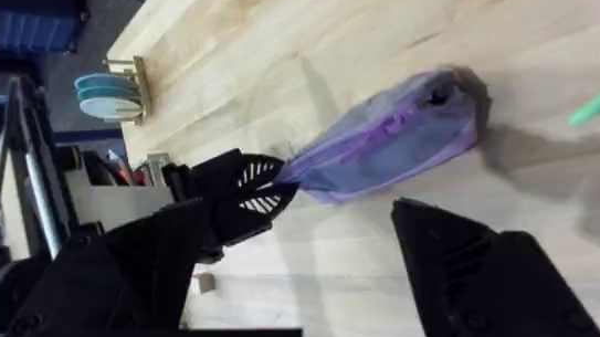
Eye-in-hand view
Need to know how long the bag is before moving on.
17.8 centimeters
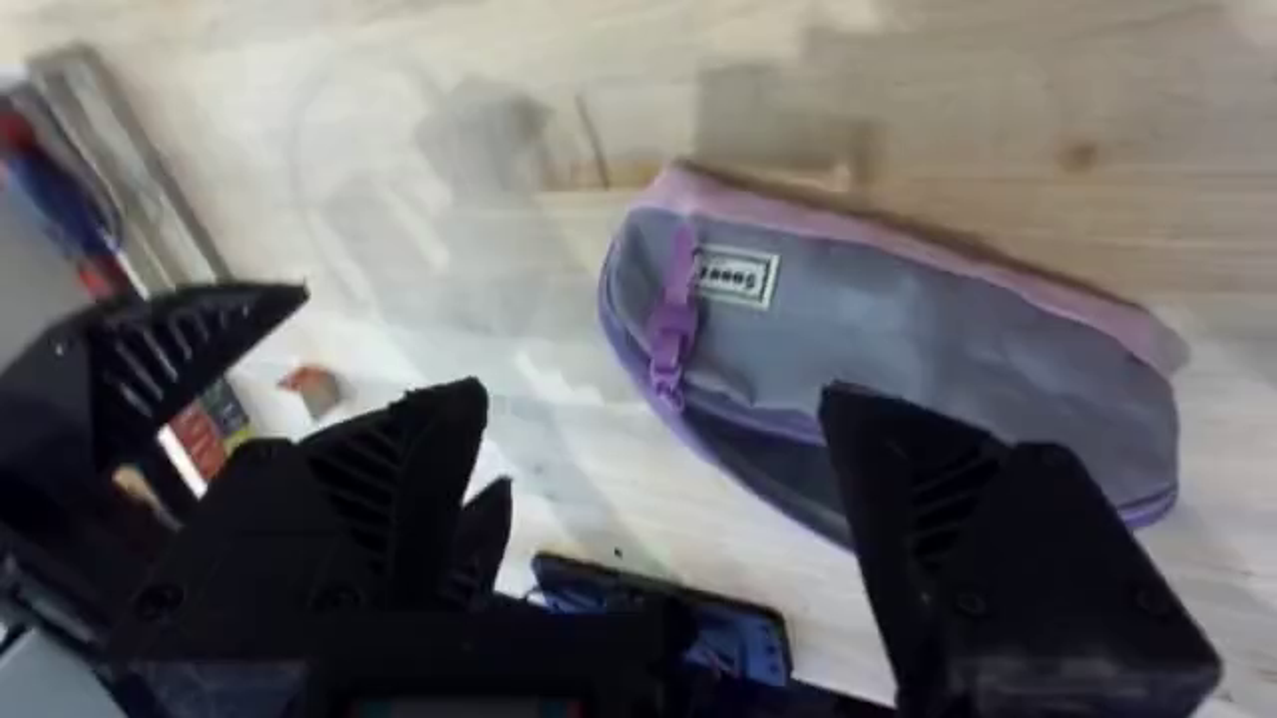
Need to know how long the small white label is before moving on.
3.0 centimeters
